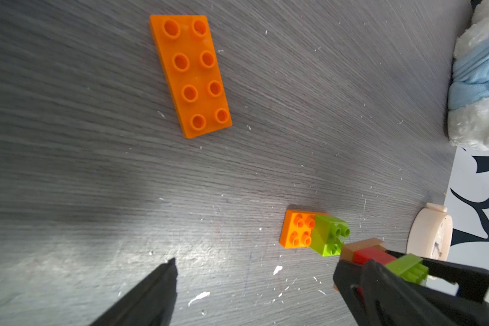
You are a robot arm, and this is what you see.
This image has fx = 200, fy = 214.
**to get to the orange oblong brick near (182, 34), which way does the gripper go and how far on each axis
(Unit: inches) No need to be exact. Format: JSON Use signs: + is left and down and forward.**
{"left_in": 2, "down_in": -4, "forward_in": 3}

